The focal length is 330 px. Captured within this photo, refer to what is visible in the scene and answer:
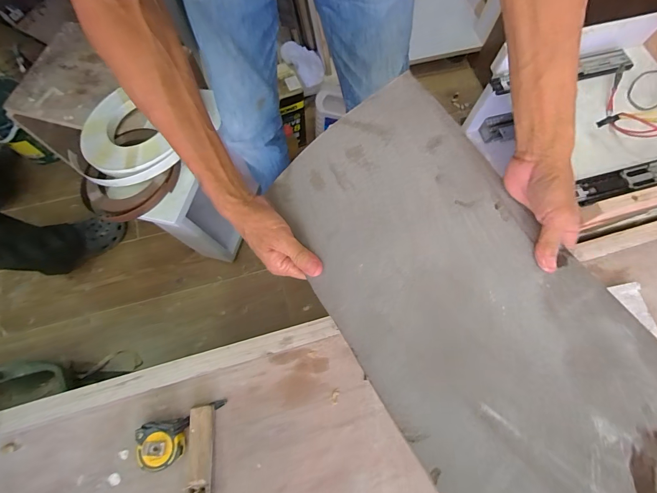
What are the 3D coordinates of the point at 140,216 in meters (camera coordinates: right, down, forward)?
(-0.392, -0.062, 0.692)

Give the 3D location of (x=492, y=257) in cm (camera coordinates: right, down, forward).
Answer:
(17.4, 1.2, 35.1)

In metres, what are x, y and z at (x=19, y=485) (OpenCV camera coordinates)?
(-0.502, 0.389, 0.538)

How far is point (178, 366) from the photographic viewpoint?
54.7 centimetres

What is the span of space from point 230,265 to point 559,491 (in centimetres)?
91.4

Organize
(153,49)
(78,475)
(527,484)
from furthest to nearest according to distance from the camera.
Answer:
(78,475) > (153,49) > (527,484)

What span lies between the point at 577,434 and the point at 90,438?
0.680 meters

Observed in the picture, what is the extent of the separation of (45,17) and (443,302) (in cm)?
142.2

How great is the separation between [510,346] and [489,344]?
0.019 m

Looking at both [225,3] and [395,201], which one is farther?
[225,3]

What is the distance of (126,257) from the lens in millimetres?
1009

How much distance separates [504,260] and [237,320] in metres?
0.781

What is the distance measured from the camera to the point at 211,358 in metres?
0.554

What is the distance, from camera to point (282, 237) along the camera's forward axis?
37.2cm

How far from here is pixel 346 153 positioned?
1.330ft

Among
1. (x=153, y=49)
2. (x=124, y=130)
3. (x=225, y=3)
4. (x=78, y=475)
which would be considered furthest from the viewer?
(x=124, y=130)

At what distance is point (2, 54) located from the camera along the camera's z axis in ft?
3.841

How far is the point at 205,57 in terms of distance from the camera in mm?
525

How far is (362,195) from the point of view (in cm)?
38.3

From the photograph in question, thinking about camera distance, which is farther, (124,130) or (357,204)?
(124,130)

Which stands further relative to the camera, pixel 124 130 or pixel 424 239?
pixel 124 130

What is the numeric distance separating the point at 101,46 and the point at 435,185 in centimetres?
37.4

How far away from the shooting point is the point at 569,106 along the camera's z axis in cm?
31.4
